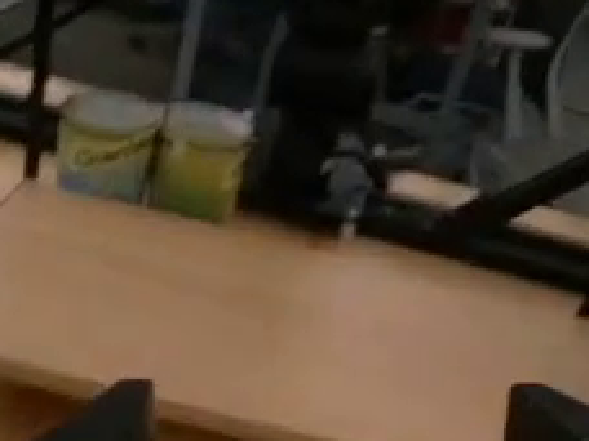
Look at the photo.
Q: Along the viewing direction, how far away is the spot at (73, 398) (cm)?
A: I'd say 45.2cm.
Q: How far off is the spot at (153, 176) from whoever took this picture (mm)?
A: Roughly 596mm.
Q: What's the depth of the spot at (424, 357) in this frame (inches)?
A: 19.1in or so.
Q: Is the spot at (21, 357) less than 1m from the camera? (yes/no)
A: Yes
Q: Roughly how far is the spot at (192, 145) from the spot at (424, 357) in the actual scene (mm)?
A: It's about 219mm.
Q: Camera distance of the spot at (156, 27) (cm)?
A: The camera is 381.1cm from the spot at (156, 27).
